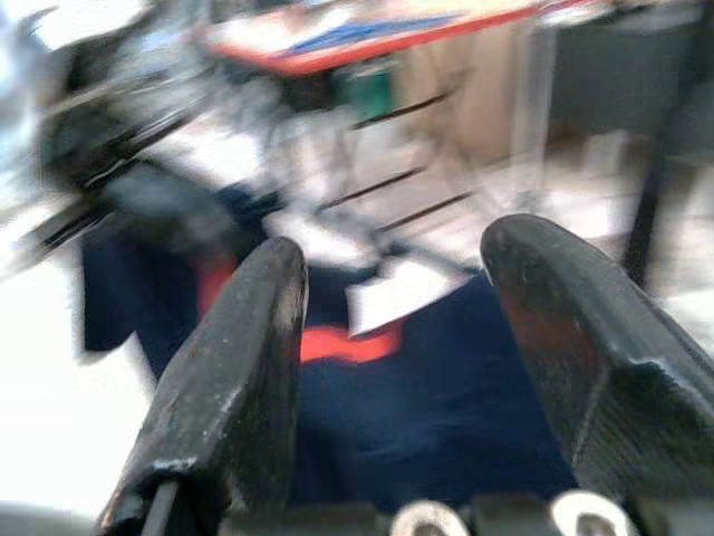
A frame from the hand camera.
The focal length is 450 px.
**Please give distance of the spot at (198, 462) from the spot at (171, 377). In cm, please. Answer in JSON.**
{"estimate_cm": 1.3}

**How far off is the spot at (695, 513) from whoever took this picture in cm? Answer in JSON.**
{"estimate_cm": 6.0}

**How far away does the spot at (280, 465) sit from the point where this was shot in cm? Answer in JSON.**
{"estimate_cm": 7.3}

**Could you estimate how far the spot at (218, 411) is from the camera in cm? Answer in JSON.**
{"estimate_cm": 6.5}

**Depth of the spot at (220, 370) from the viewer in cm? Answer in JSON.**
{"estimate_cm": 6.4}

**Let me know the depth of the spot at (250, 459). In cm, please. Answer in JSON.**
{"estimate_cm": 6.9}

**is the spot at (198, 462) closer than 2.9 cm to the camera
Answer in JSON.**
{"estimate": false}

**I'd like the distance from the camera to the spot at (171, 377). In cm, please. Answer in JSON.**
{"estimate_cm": 6.6}

